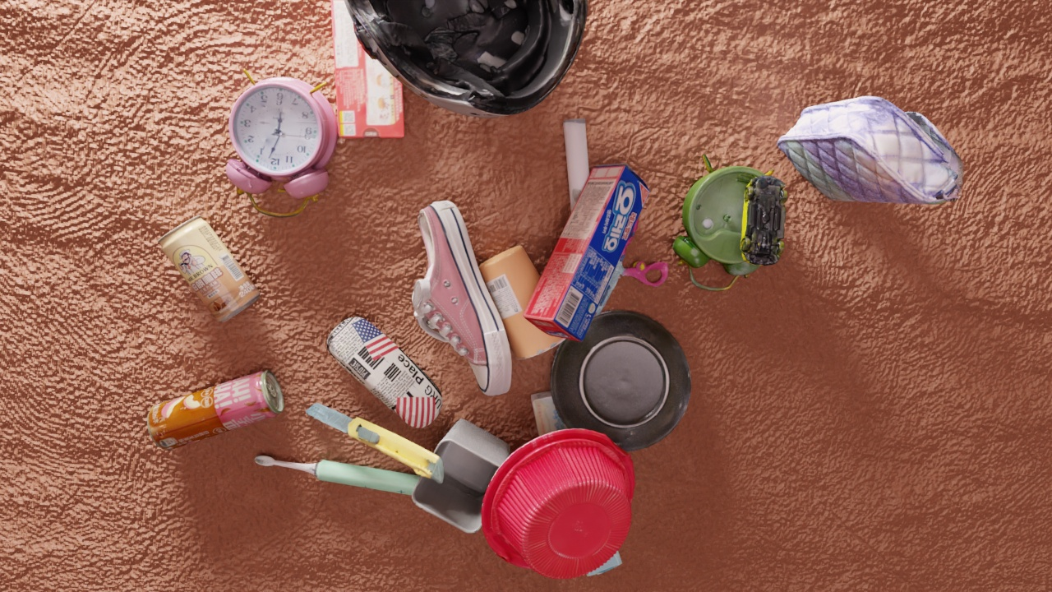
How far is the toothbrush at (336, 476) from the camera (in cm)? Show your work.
Opposite edges: (254, 458), (416, 486)
Actual size across the line of sight ≈ 20.8 cm
Size in pixels = √((416 - 254)² + (486 - 458)²) = 164 px
Focal length ≈ 750 px
Distance from the camera = focal length × actual size / size in pixels = 750 × 20.8 / 164 = 95.1 cm
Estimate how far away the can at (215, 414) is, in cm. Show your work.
Opposite edges: (148, 431), (281, 390)
Actual size across the line of sight ≈ 16.8 cm
Size in pixels = √((281 - 148)² + (431 - 390)²) = 139 px
Distance from the camera = focal length × actual size / size in pixels = 750 × 16.8 / 139 = 90.6 cm
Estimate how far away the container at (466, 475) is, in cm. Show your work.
Opposite edges: (489, 432), (441, 519)
Actual size across the line of sight ≈ 12.1 cm
Size in pixels = √((489 - 441)² + (519 - 432)²) = 99 px
Distance from the camera = focal length × actual size / size in pixels = 750 × 12.1 / 99 = 91.7 cm
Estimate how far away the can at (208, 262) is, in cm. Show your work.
Opposite edges: (175, 227), (240, 311)
Actual size across the line of sight ≈ 12.4 cm
Size in pixels = √((240 - 175)² + (311 - 227)²) = 106 px
Distance from the camera = focal length × actual size / size in pixels = 750 × 12.4 / 106 = 87.7 cm
